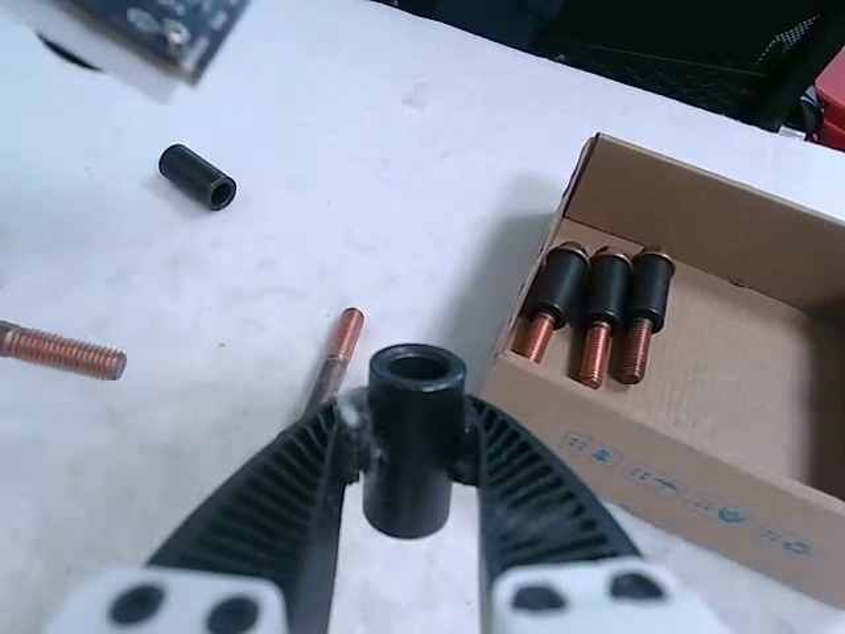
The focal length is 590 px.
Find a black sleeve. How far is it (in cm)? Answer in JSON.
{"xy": [412, 451], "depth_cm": 11.9}
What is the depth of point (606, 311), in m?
0.239
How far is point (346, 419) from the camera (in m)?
0.121
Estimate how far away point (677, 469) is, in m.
0.181
